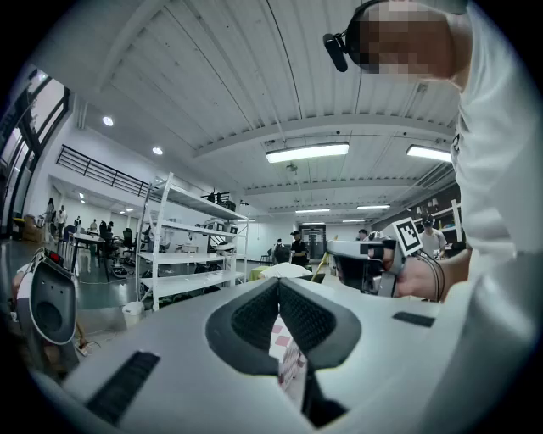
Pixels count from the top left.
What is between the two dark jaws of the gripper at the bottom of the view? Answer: A piece of pink and white checked material is visible between the jaws.
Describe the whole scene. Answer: A fisheye camera looks out over a gripper's dark jaws into a large, bright room with a white ribbed ceiling and strip lights. A person in a white top wearing a head-mounted device is close by on the right, and a white shelving unit stands on the left. More people are scattered in the background.
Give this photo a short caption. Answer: Gripper view of a busy indoor workspace
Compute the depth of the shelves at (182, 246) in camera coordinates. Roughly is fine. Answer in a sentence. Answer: Looking through the camera, the shelves at (182, 246) is about 4.4 m away.
